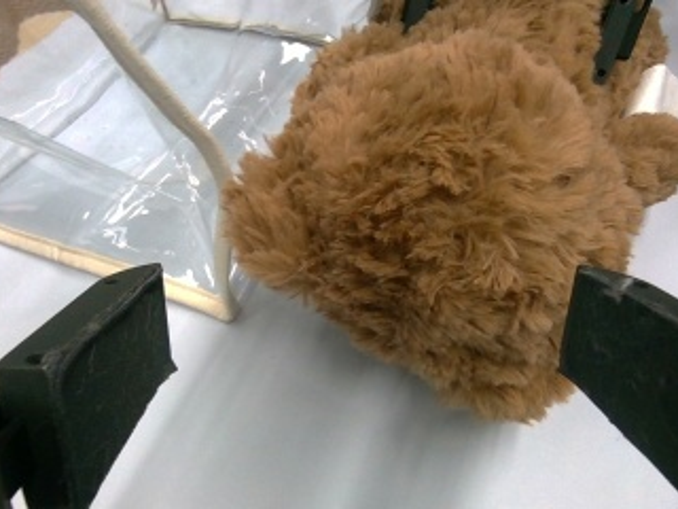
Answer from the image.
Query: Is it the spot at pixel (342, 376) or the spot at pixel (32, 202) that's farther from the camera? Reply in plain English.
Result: That would be the spot at pixel (32, 202).
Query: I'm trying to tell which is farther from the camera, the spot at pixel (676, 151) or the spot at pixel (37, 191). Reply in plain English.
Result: That's the spot at pixel (37, 191).
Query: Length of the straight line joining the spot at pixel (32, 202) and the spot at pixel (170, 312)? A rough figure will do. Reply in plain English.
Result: Estimated: 5 inches.
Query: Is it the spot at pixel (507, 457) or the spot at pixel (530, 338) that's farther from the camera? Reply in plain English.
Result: the spot at pixel (507, 457)
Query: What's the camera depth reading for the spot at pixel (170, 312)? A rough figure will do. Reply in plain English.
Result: It's 9 inches away.
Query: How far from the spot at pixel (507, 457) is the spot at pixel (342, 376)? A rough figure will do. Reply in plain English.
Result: I'd say 3 inches.
